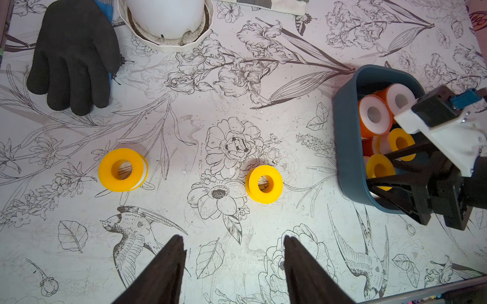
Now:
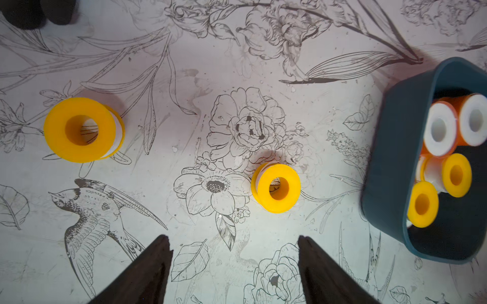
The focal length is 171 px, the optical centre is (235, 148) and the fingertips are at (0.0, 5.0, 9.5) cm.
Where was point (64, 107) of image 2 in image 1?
[109, 156]
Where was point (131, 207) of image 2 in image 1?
[158, 221]
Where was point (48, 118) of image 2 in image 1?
[100, 165]
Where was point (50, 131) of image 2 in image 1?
[102, 173]
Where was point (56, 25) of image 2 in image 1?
[100, 108]
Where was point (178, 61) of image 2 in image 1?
[177, 112]
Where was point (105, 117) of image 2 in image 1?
[136, 158]
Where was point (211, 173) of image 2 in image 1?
[214, 184]
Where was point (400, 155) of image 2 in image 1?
[351, 139]
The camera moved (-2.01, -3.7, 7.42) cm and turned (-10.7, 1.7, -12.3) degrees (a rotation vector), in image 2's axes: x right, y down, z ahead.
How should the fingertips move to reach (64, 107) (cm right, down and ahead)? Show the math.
In image 1: (109, 156)
Lens distortion: small
Corrected for the turn = (109, 156) rotated by (10.7, -1.7, 12.3) degrees = (103, 95)
Shift in x = 103 - 64 = 39 px
Pixels from centre = 103 - 235 = -132 px
Depth = (focal length * move right - pixels from centre * move ahead) / shift = (171 * (-2.01) - (-132) * 7.42) / 39 = (-343.71 - (-979.44)) / 39 = 635.73 / 39 = 16.3 cm
Right of the camera: about -16.4 cm
Down from the camera: about -3.7 cm
Offset = (right, down, depth) - fingertips = (-16.4, -3.7, 16.3) - (0.0, 5.0, 9.5) = (-16.4, -8.7, 6.8) cm
Between the fingers? no
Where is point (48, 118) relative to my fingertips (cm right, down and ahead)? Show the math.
In image 1: (100, 165)
Lens distortion: small
Corrected for the turn = (100, 165) rotated by (10.7, -1.7, 12.3) degrees = (92, 102)
Shift in x = 92 - 48 = 44 px
Pixels from centre = 92 - 235 = -143 px
Depth = (focal length * move right - pixels from centre * move ahead) / shift = (171 * (-2.01) - (-143) * 7.42) / 44 = (-343.71 - (-1061.06)) / 44 = 717.35 / 44 = 16.3 cm
Right of the camera = (x - centre x) * depth / focal length = (48 - 235) * 16.3 / 171 = -17.8 cm
Down from the camera = (y - centre y) * depth / focal length = (118 - 148) * 16.3 / 171 = -2.9 cm
Offset = (right, down, depth) - fingertips = (-17.8, -2.9, 16.3) - (0.0, 5.0, 9.5) = (-17.8, -7.9, 6.8) cm
Between the fingers? no
